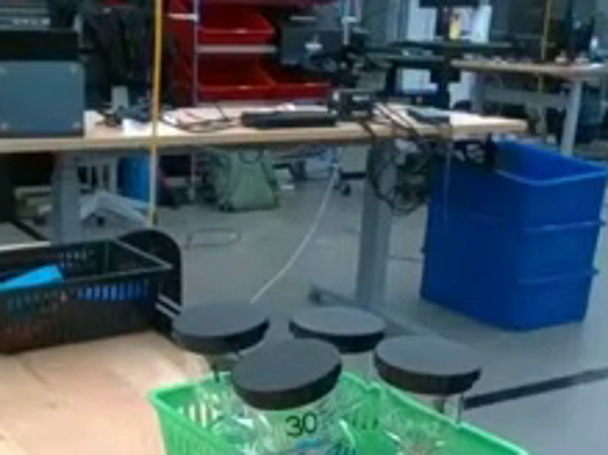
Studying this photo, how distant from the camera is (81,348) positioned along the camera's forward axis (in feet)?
2.157

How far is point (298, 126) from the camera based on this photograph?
108.04 inches

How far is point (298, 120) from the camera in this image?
2807mm

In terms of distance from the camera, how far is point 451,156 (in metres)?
3.316

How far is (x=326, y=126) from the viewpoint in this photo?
9.109 ft

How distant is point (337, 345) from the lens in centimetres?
41.9

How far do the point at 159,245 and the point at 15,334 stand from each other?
0.214 metres

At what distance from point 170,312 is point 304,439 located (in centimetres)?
35.0

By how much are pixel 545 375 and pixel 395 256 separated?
1.130 metres

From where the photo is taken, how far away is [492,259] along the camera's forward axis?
3.284m

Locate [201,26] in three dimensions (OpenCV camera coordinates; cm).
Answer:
(-54.0, -101.6, 470.9)

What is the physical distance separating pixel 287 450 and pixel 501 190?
2922 millimetres

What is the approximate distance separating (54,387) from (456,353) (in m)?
0.299

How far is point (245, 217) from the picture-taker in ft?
15.511

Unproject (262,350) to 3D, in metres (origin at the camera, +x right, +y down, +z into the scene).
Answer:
(-0.019, 0.054, 0.387)

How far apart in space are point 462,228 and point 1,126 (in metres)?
1.779

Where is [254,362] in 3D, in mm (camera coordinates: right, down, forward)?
(-22, 57, 375)

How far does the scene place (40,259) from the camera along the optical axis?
0.734 meters
